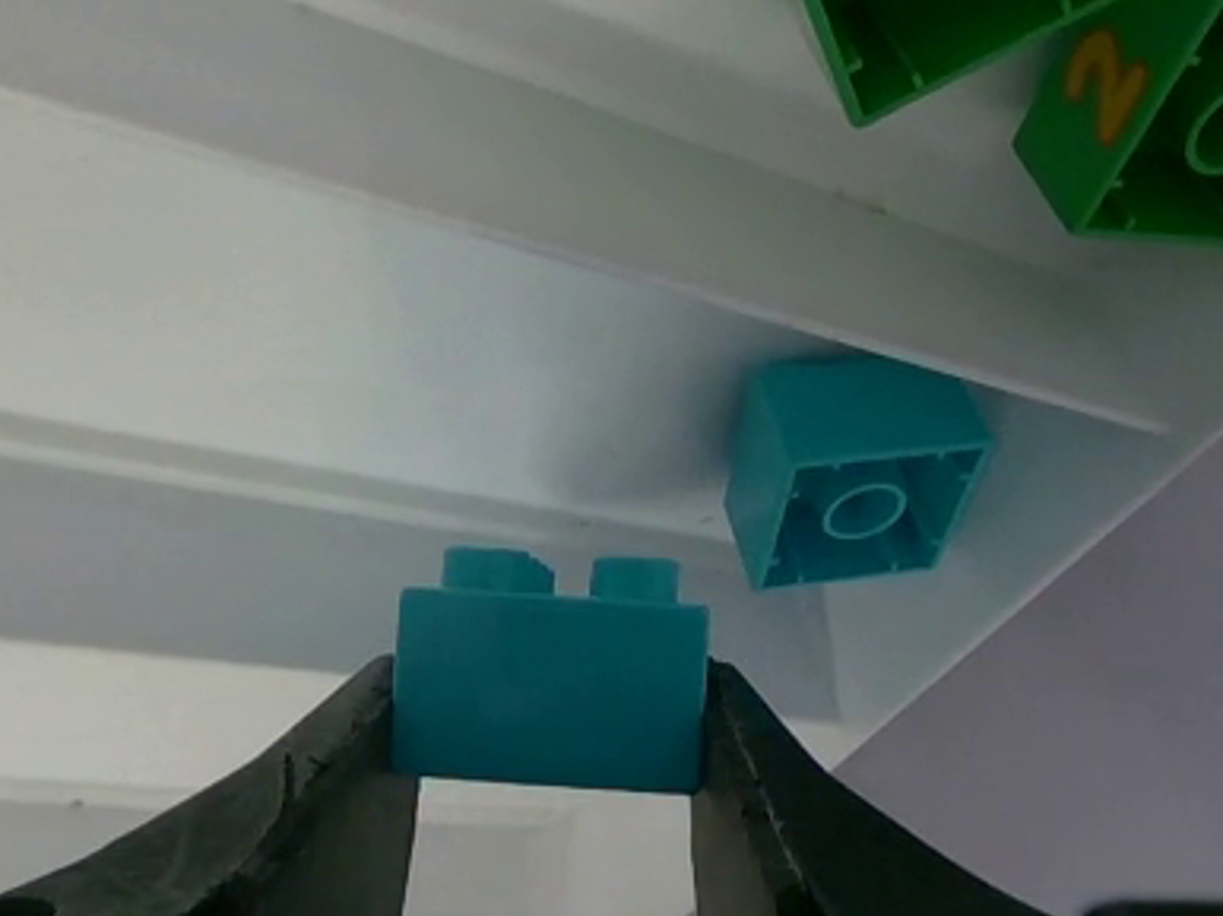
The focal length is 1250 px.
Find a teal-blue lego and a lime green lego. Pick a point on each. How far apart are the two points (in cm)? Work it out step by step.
Teal-blue lego: at (524, 683), depth ≈ 12.4 cm
Lime green lego: at (1192, 118), depth ≈ 14.2 cm
Offset in the image plane ≈ 9.8 cm
Depth offset = 14.2 - 12.4 = 1.8 cm
Distance = sqrt(offset in the image plane^2 + depth offset^2) = sqrt(9.8^2 + 1.8^2) = 10.0 cm
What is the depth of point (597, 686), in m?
0.123
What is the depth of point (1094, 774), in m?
0.242
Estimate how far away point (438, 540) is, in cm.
20.5
